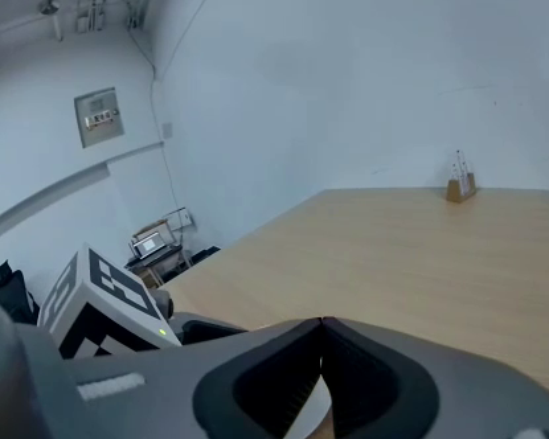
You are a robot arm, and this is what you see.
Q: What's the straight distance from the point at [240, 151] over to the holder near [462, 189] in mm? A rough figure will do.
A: 1096 millimetres
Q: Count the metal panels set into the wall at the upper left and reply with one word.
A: One
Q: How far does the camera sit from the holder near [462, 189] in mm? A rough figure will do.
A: 341 millimetres
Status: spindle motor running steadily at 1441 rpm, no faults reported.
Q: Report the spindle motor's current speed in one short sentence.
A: The spindle motor is running at 1441 rpm.
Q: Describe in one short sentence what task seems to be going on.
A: The gripper is being used at a light wooden table, possibly to handle a white object, but the exact task isn't clear.
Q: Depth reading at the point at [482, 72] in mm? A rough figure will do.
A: 252 millimetres
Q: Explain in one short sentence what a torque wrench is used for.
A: A torque wrench is used to tighten bolts or nuts to a specific torque.
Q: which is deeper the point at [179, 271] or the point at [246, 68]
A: the point at [179, 271]
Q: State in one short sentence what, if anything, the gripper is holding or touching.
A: A curved white object shows between the gripper's fingers, but it is unclear whether they are touching it.
